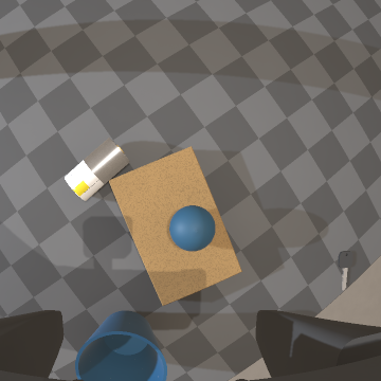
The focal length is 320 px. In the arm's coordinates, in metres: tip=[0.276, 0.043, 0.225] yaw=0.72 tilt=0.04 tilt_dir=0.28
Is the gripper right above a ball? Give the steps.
Ball: at (192, 228)
Going straight down, the gripper lands at: (153, 253)
Gap right in the picture ~ 0.033 m
Gap up in the picture ~ 0.030 m
Picture right, in the arm's axes = (cos(yaw), sin(yaw)) = (cos(0.72), sin(0.72)) = (0.752, 0.659)
Picture up, in the arm's axes = (-sin(yaw), cos(yaw)) = (-0.659, 0.752)
Move = gap right * picture right + gap up * picture up = 0.033 * (0.752, 0.659) + 0.030 * (-0.659, 0.752) = (0.005, 0.044) m
Target = tip + move = (0.276, 0.043) + (0.005, 0.044) = (0.281, 0.087) m
Length of the move = sqrt(0.005**2 + 0.044**2) = 0.044 m
Lined up (within 0.02 m)? 0.044 >= 0.02, so no
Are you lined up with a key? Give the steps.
Key: at (345, 265)
Going straight down, the gripper lands at: (153, 253)
Gap right in the picture ~ 0.237 m
Gap up in the picture ~ -0.031 m
Picture right, in the arm's axes = (cos(yaw), sin(yaw)) = (cos(0.72), sin(0.72)) = (0.752, 0.659)
Picture up, in the arm's axes = (-sin(yaw), cos(yaw)) = (-0.659, 0.752)
Move = gap right * picture right + gap up * picture up = 0.237 * (0.752, 0.659) + (-0.031) * (-0.659, 0.752) = (0.199, 0.133) m
Target = tip + move = (0.276, 0.043) + (0.199, 0.133) = (0.475, 0.176) m
Length of the move = sqrt(0.199**2 + 0.133**2) = 0.239 m
Lined up (within 0.02 m)? 0.239 >= 0.02, so no
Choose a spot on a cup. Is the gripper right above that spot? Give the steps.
Cup: at (122, 352)
Going straight down, the gripper lands at: (153, 253)
Gap right in the picture ~ -0.036 m
Gap up in the picture ~ -0.121 m
Picture right, in the arm's axes = (cos(yaw), sin(yaw)) = (cos(0.72), sin(0.72)) = (0.752, 0.659)
Picture up, in the arm's axes = (-sin(yaw), cos(yaw)) = (-0.659, 0.752)
Move = gap right * picture right + gap up * picture up = -0.036 * (0.752, 0.659) + (-0.121) * (-0.659, 0.752) = (0.053, -0.115) m
Target = tip + move = (0.276, 0.043) + (0.053, -0.115) = (0.329, -0.072) m
Length of the move = sqrt(0.053**2 + (-0.115)**2) = 0.127 m
Lined up (within 0.02 m)? 0.127 >= 0.02, so no
